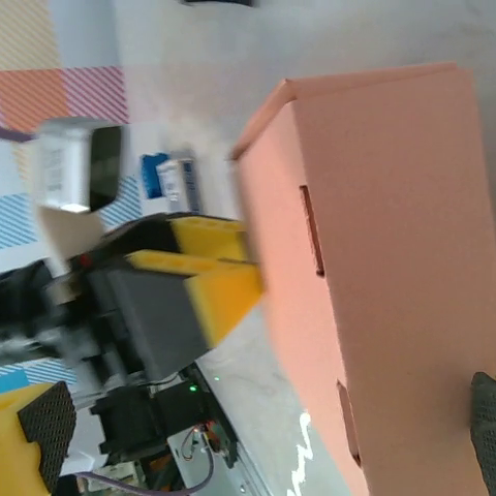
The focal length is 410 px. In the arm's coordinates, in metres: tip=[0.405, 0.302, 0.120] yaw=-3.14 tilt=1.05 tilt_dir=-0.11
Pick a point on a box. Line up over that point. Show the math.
Box: pixel (362, 176)
Spot straight below the gripper: (338, 373)
Gap right in the image ≈ -0.003 m
Gap up in the image ≈ 0.049 m
Image right, in the arm's axes = (cos(yaw), sin(yaw)) = (cos(-3.14), sin(-3.14)) = (-1.000, -0.002)
Image up, in the arm's axes = (-sin(yaw), cos(yaw)) = (0.002, -1.000)
Move = gap right · image right + gap up · image up = -0.003 · (-1.000, -0.002) + 0.049 · (0.002, -1.000) = (0.003, -0.049) m
Goal = tip + move = (0.405, 0.302) + (0.003, -0.049) = (0.408, 0.253) m
Length of the move = √(0.003² + (-0.049)²) = 0.049 m
Lined up before the move (within 0.02 m)? 0.049 ≥ 0.02, so no
